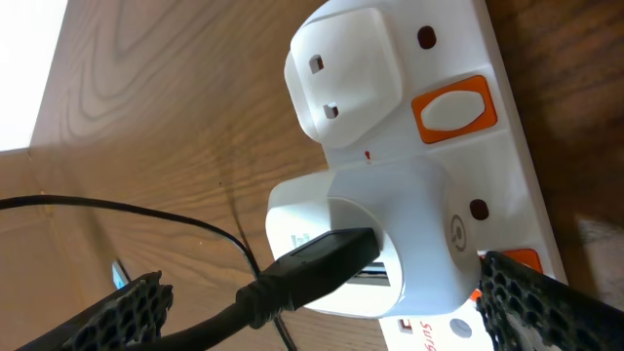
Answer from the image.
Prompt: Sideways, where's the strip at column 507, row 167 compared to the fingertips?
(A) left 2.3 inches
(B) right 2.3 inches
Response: B

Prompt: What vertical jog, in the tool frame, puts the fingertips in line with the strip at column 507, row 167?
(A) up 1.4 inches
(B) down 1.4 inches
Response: A

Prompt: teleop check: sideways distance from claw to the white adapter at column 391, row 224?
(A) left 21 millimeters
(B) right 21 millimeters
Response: B

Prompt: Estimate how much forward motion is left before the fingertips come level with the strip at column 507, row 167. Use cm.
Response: 1.4 centimeters

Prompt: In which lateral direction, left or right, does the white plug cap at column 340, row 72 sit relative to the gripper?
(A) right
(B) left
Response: A

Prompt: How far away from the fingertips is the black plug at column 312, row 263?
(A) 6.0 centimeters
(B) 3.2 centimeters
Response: B

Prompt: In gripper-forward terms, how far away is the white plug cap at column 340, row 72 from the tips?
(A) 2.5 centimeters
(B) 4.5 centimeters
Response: B

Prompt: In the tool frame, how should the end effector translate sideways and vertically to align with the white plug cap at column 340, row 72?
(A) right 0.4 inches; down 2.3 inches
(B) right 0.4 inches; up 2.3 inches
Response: B

